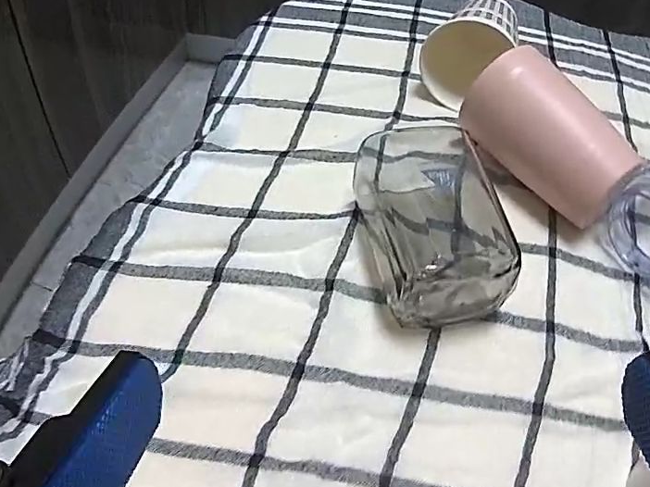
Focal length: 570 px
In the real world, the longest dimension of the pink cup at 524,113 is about 107 millimeters.
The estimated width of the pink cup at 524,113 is 67 millimeters.
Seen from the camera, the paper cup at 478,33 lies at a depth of 378 millimeters.
